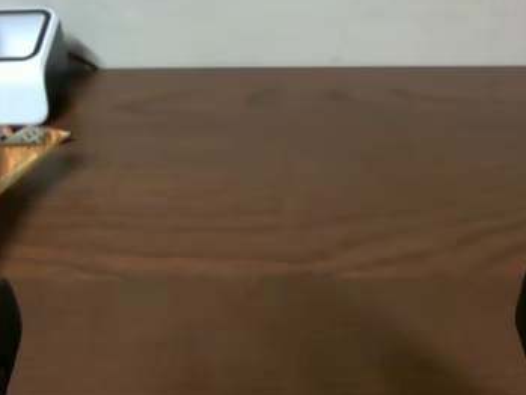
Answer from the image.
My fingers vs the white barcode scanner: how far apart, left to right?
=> 9.3 inches left
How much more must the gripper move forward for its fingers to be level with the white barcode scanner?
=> 14.8 inches
